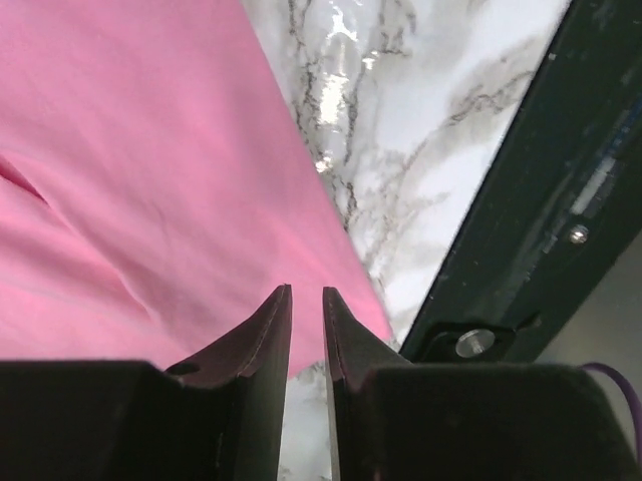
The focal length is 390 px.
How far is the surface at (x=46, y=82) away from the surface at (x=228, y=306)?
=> 0.13 m
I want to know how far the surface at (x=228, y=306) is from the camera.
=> 0.22 m
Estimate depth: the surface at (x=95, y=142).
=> 0.16 m
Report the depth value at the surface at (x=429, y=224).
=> 0.22 m
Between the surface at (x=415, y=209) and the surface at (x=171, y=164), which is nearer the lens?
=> The surface at (x=171, y=164)
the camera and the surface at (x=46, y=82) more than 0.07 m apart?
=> Yes
